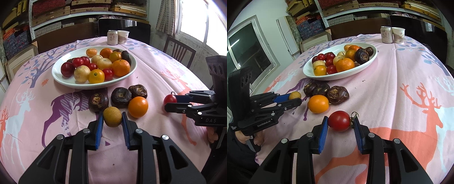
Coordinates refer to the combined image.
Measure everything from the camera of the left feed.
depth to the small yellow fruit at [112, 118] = 10.5 cm
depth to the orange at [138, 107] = 13.6 cm
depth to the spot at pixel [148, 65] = 28.8 cm
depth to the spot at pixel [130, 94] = 16.3 cm
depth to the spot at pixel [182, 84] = 22.2 cm
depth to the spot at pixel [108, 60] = 22.2 cm
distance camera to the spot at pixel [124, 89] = 17.1 cm
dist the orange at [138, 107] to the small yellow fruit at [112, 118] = 5.3 cm
